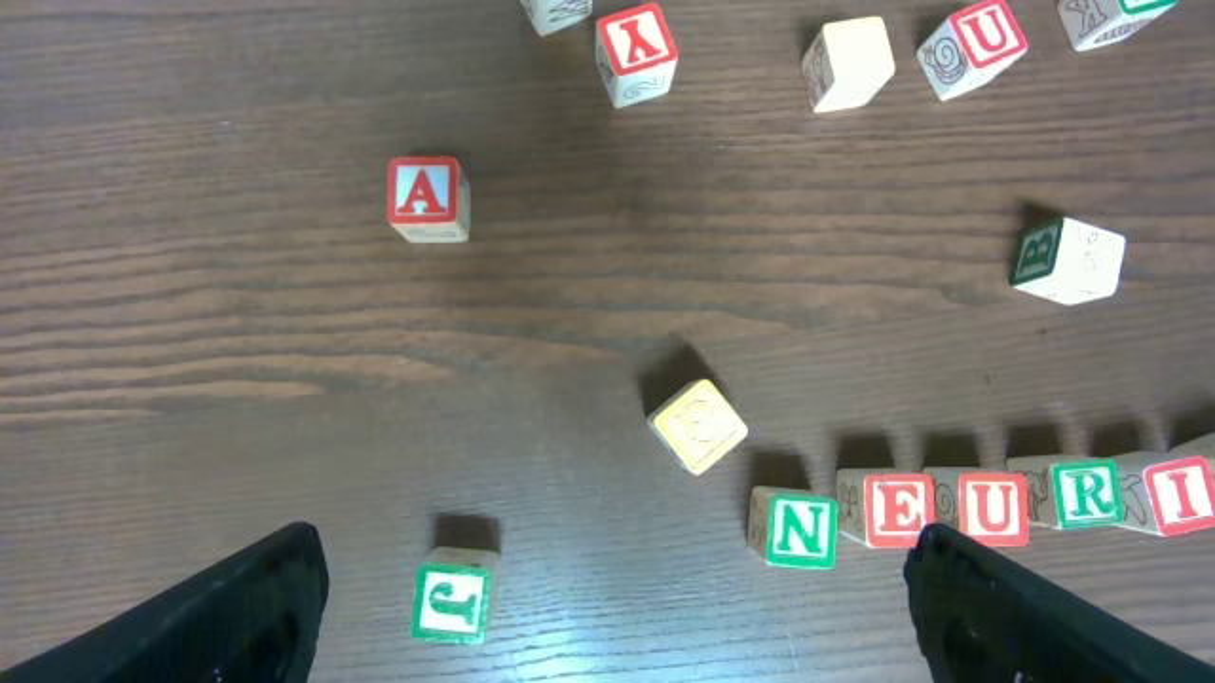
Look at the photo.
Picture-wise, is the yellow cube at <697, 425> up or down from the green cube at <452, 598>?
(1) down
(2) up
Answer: (2) up
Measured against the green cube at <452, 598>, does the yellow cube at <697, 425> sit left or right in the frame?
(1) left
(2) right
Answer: (2) right
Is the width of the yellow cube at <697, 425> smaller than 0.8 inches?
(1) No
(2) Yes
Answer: (1) No
